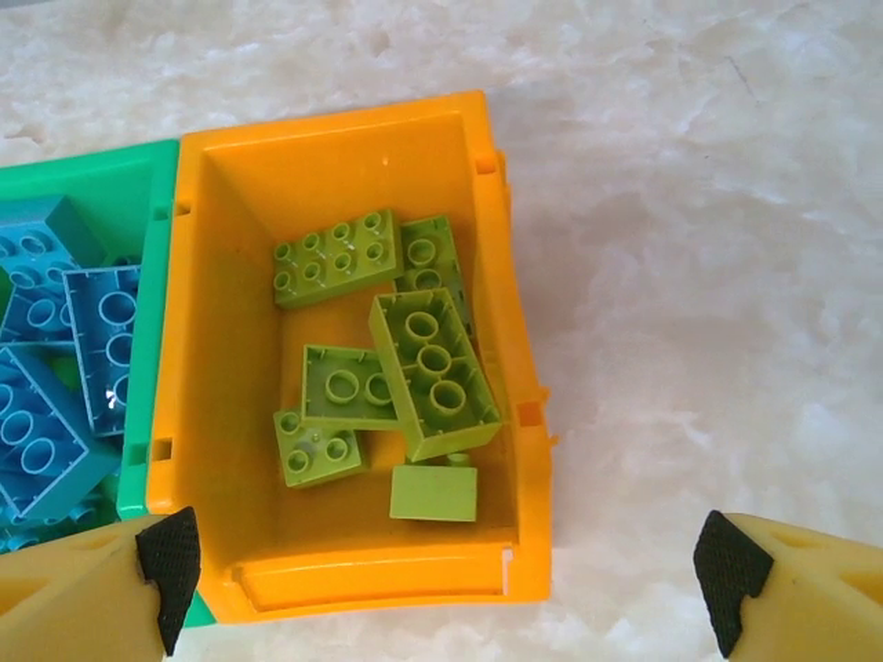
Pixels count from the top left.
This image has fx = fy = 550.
Which is more compact in actual size, the orange bin at pixel x=318, y=550 or the lime green rectangular plastic brick at pixel x=449, y=414? Return JSON.

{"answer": "lime green rectangular plastic brick"}

Ignoring horizontal offset, is the lime green rectangular plastic brick at pixel x=449, y=414 down or up from the orange bin at pixel x=318, y=550 in the frame? Return JSON.

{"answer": "up"}

